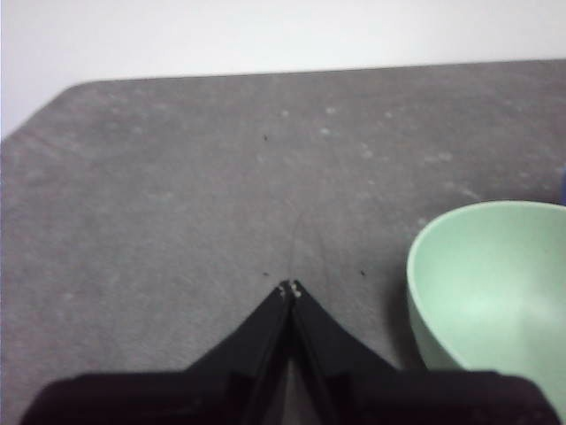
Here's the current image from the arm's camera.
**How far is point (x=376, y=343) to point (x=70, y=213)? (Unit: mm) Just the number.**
307

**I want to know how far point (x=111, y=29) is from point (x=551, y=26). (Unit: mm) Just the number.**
782

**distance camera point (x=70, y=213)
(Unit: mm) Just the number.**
388

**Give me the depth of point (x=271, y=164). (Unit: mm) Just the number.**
456

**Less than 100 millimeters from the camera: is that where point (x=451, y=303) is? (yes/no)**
No

